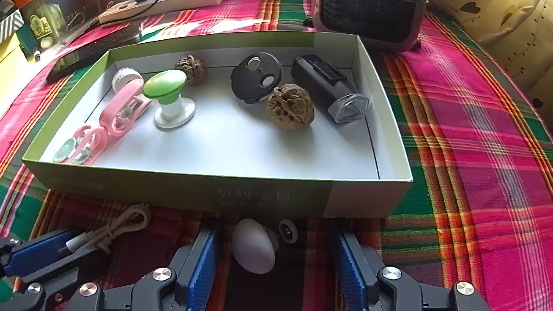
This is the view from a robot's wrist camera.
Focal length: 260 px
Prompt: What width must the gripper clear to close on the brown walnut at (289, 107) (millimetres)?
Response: To fit around the brown walnut at (289, 107), the fingers should spread 28 mm.

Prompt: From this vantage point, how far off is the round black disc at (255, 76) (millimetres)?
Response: The camera is separated from the round black disc at (255, 76) by 184 mm.

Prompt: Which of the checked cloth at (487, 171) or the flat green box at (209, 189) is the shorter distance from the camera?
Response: Of the checked cloth at (487, 171) and the flat green box at (209, 189), the one in front from the camera's view is the flat green box.

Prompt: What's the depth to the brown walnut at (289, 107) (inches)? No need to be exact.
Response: From where the picture was taken, the brown walnut at (289, 107) is about 6 in away.

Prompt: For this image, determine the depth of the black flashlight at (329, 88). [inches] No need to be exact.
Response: Along the camera's viewing axis, the black flashlight at (329, 88) is 7 in out.

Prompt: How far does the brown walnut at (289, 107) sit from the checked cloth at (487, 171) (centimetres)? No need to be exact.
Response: distance from the checked cloth at (487, 171) to the brown walnut at (289, 107) is roughly 15 cm

